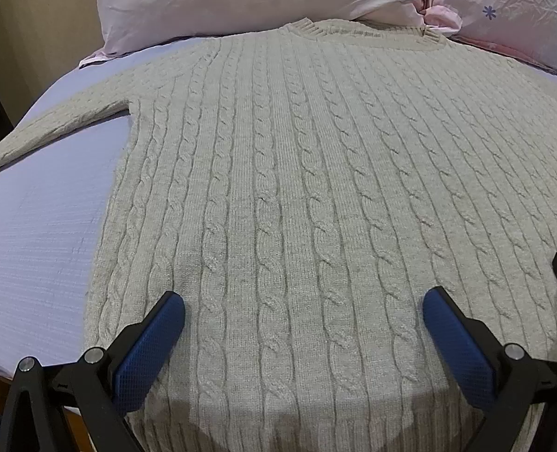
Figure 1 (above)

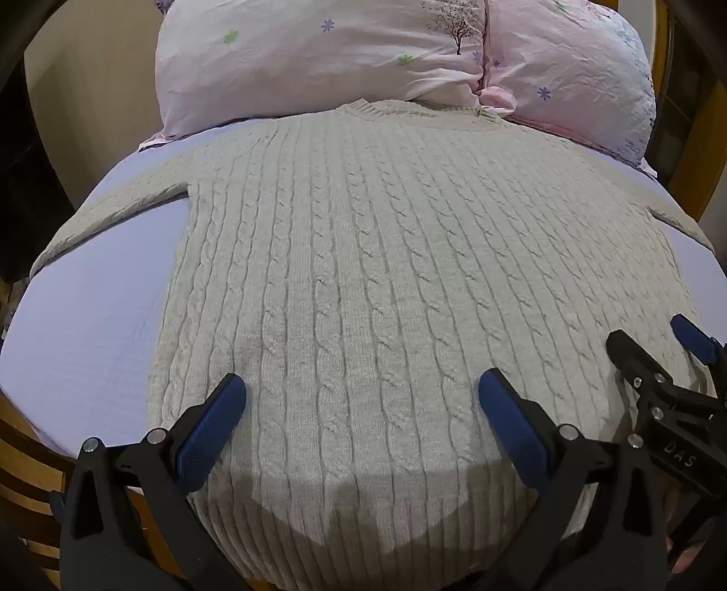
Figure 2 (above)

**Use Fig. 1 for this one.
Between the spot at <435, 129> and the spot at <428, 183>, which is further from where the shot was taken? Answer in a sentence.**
The farther one is the spot at <435, 129>.

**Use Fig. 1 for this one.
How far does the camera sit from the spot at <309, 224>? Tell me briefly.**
About 5.2in from the camera.

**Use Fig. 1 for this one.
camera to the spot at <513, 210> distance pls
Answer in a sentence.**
It's about 5.0in away.

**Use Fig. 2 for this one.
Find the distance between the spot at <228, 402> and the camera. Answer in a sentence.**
The spot at <228, 402> sits about 3.5in away.

